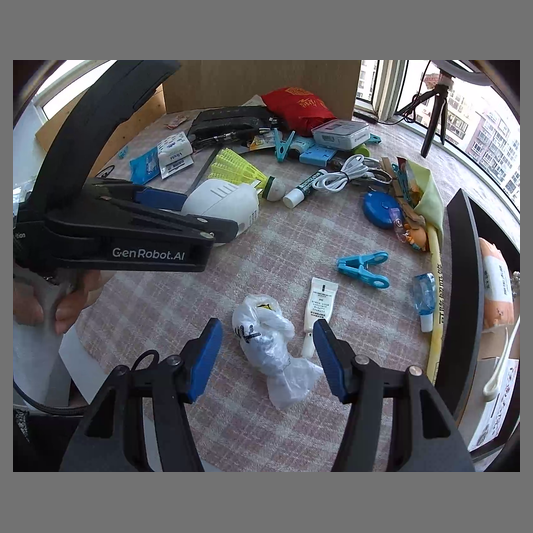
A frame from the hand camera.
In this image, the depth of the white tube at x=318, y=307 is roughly 154 mm.
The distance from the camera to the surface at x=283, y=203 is 206 mm.
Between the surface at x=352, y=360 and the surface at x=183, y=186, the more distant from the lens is the surface at x=183, y=186.
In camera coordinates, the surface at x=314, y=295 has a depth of 160 mm.
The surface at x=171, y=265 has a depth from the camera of 88 mm.
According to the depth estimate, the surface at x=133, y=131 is 350 mm from the camera.
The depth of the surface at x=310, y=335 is 145 mm.
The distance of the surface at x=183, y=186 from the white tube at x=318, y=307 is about 228 mm.
